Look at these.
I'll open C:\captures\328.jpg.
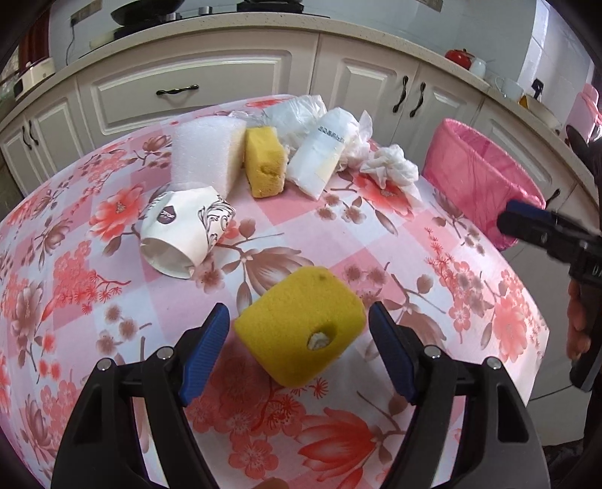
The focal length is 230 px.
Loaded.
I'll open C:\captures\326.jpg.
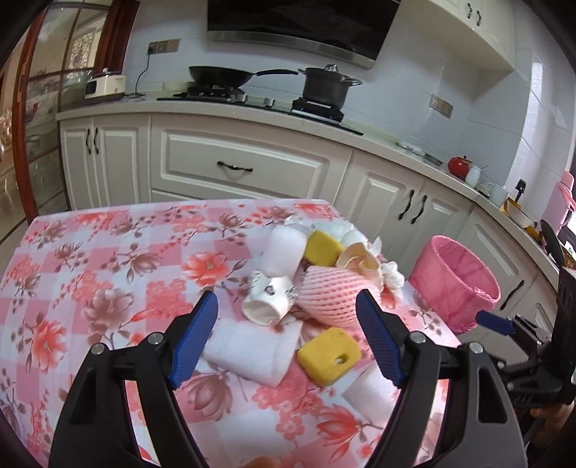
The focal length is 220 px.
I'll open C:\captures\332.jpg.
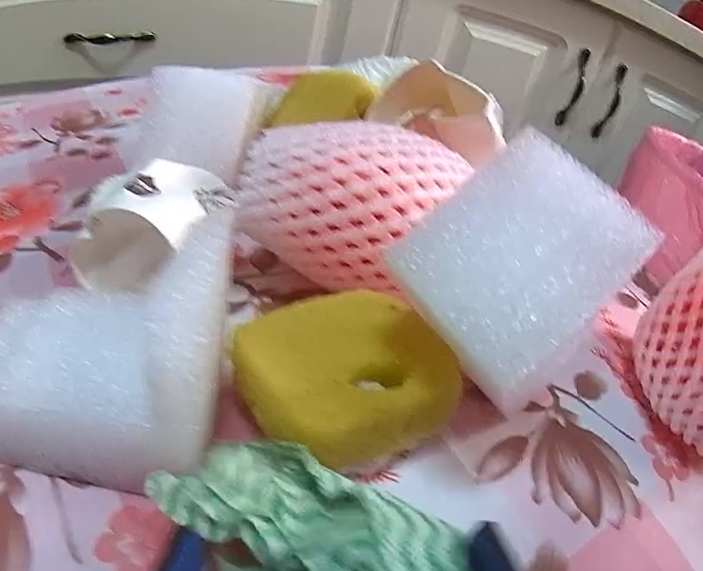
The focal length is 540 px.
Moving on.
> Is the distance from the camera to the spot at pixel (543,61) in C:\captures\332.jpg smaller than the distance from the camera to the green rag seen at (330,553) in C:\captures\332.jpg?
No
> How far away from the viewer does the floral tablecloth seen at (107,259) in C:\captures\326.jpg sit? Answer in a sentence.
The camera is separated from the floral tablecloth seen at (107,259) in C:\captures\326.jpg by 26.8 centimeters.
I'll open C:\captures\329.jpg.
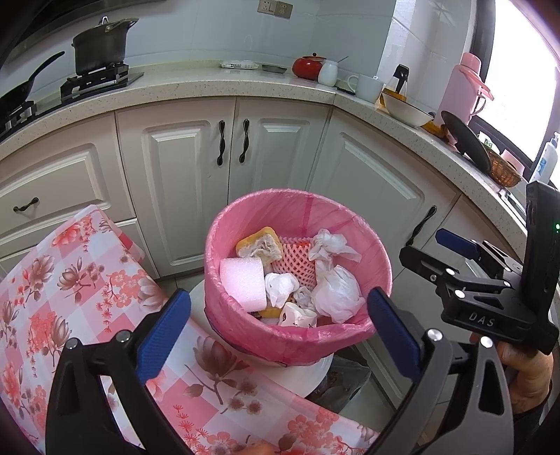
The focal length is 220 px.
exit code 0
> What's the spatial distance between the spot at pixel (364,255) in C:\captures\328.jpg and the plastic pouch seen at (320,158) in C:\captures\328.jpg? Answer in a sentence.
The estimated distance from the plastic pouch seen at (320,158) in C:\captures\328.jpg to the spot at pixel (364,255) in C:\captures\328.jpg is 9.8 centimeters.
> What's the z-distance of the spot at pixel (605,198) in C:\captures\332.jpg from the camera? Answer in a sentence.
From where the picture was taken, the spot at pixel (605,198) in C:\captures\332.jpg is about 13.9 centimeters away.
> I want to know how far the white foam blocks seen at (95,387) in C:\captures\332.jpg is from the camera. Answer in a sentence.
The range from the camera to the white foam blocks seen at (95,387) in C:\captures\332.jpg is 13.6 centimeters.
